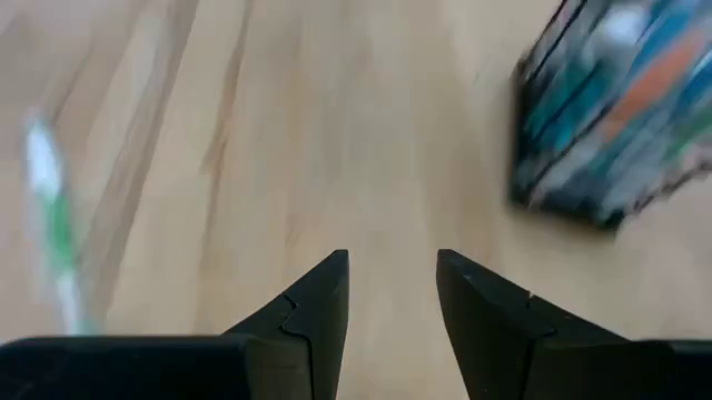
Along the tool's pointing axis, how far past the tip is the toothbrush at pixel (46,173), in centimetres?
around 11.7 centimetres
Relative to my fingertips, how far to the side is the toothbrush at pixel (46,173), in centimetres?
20.5 centimetres to the left
